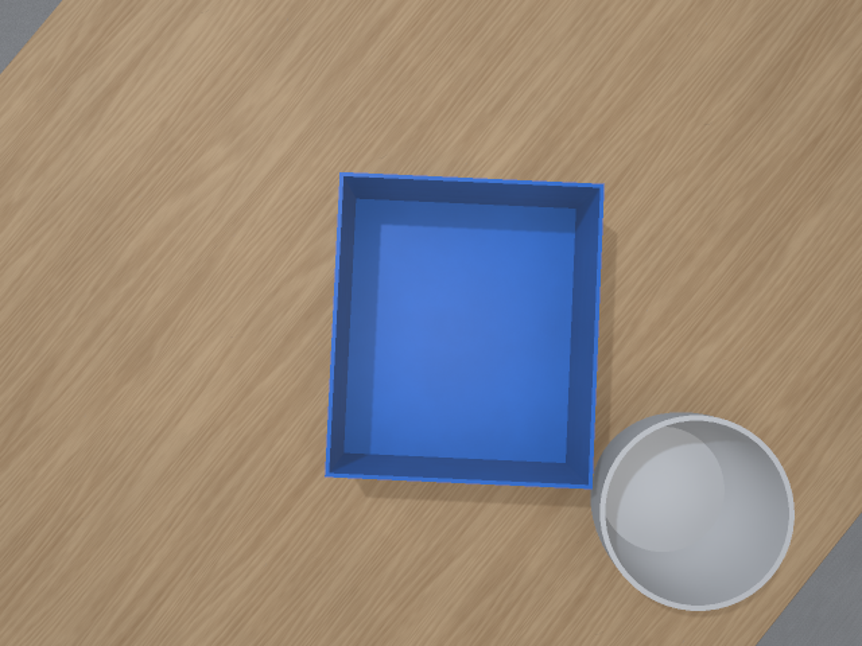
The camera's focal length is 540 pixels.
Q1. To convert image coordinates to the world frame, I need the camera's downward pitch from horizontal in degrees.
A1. about 89°

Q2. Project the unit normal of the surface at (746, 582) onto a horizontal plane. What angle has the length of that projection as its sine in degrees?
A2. about 87°

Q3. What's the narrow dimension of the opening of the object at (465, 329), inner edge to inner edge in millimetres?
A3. about 148 millimetres

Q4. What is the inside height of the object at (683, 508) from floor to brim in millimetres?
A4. about 47 millimetres

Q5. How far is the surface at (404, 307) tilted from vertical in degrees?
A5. about 90°

